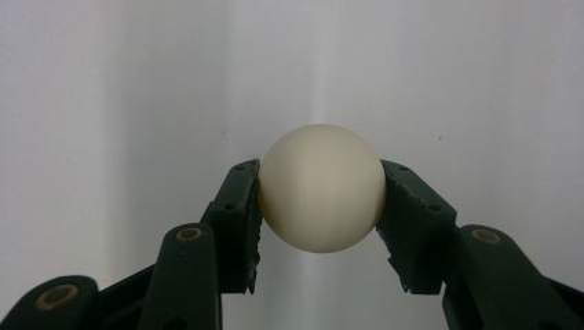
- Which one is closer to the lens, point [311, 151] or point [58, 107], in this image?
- Point [311, 151].
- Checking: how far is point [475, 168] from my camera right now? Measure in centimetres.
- 17.6cm.
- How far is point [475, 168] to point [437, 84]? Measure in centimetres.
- 5.5cm.
